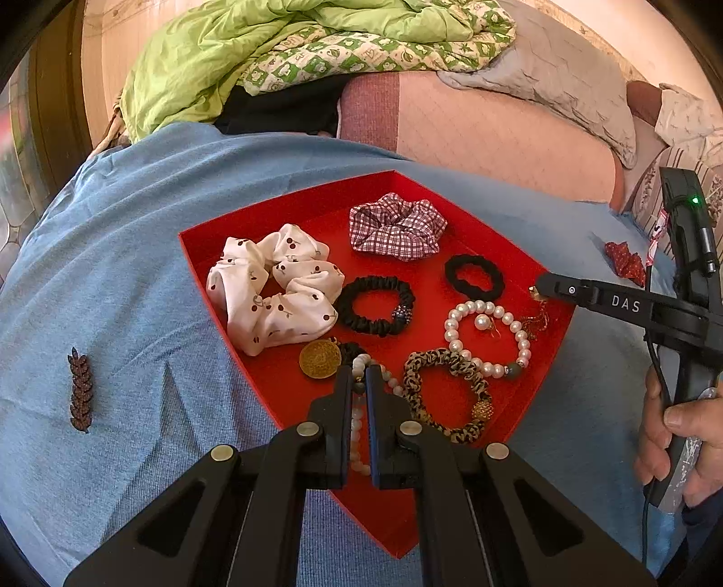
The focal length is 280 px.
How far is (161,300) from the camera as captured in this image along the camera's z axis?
0.563 ft

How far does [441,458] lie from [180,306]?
0.190 m

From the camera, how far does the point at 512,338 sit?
0.187m

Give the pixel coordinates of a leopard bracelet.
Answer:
(445, 398)

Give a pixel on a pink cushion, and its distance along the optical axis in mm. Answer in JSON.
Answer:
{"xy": [488, 131], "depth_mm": 421}

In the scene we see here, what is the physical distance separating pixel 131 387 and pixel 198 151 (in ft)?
1.056

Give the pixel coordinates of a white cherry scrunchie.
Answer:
[275,289]

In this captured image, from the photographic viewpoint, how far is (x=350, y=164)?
37.3cm

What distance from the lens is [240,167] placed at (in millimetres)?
312

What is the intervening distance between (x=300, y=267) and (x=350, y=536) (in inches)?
6.05

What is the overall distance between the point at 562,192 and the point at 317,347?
2.180 ft

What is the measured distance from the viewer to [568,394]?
16.0 centimetres

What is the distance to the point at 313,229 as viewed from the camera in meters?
0.244

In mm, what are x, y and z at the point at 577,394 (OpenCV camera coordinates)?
(171, 73, 159)

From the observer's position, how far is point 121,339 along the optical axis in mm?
143

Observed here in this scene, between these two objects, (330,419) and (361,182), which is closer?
(330,419)

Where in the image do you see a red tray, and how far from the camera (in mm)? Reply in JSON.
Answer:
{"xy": [289, 211], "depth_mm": 234}

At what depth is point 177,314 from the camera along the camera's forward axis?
0.546ft

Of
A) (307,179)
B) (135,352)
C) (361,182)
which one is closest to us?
(135,352)

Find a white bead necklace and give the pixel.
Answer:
(356,433)

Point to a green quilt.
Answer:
(270, 49)

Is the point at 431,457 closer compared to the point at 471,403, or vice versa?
the point at 431,457

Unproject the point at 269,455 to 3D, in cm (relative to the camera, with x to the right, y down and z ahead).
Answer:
(-2.4, 4.2, 6.5)
